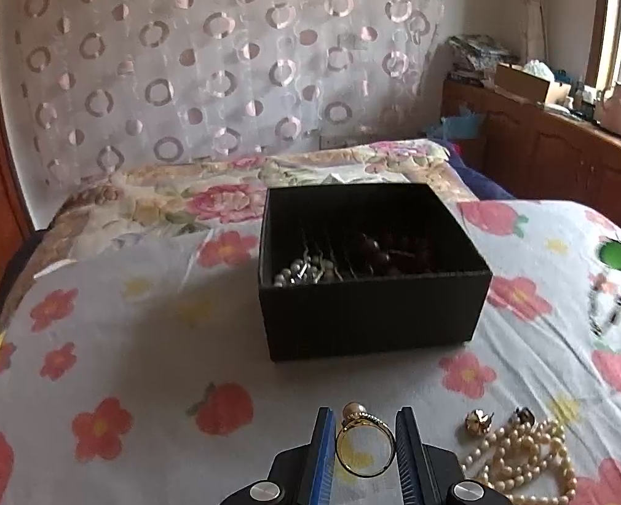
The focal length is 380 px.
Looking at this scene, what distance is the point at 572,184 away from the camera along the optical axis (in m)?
1.291

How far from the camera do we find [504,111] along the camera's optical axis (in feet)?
5.323

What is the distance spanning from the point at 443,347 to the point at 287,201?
0.519 feet

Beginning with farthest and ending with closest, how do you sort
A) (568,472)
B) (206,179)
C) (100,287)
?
(206,179), (100,287), (568,472)

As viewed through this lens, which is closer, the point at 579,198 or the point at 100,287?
the point at 100,287

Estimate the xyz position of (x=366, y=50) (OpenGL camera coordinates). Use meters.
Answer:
(0.255, 1.117, -1.850)

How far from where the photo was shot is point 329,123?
2058 millimetres

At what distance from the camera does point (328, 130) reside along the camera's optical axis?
81.93 inches

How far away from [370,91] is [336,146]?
37.7 centimetres

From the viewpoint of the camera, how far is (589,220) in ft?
1.251

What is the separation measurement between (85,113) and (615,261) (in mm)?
2155

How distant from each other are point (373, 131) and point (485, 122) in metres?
0.634

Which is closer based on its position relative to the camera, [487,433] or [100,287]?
[487,433]

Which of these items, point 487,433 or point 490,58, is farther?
point 490,58

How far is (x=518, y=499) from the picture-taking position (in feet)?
0.423

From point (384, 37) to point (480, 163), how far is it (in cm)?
87.3

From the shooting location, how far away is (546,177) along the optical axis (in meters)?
1.432

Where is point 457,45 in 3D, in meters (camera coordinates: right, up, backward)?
(0.787, 1.268, -1.878)

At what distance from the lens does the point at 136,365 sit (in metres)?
0.220

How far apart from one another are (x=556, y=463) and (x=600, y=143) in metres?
1.481

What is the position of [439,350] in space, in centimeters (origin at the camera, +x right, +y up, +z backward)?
(8.0, -5.9, -21.8)

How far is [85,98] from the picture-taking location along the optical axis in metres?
1.601

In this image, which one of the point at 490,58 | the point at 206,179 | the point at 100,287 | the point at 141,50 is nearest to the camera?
the point at 100,287
